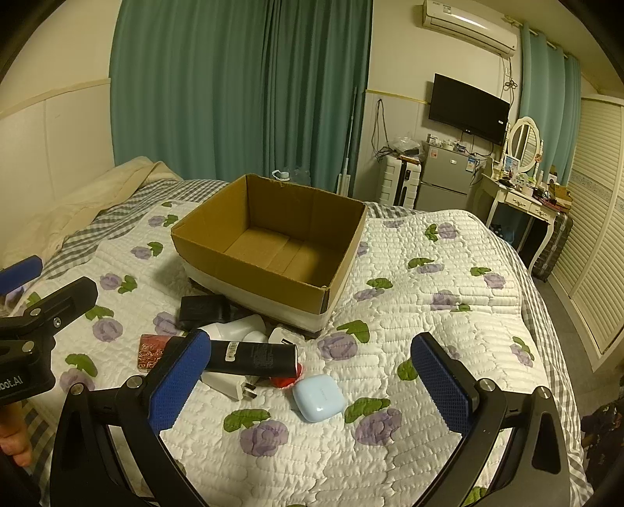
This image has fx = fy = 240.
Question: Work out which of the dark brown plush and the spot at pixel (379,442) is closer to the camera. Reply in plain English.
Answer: I don't see the dark brown plush anywhere in the frame.

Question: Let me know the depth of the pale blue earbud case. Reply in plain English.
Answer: Estimated at 21.1 centimeters.

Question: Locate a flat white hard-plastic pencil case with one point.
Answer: This photo doesn't show any flat white hard-plastic pencil case.

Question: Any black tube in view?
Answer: yep

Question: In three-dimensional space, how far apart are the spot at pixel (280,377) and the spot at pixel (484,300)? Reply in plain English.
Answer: It comes to 31.0 centimeters.

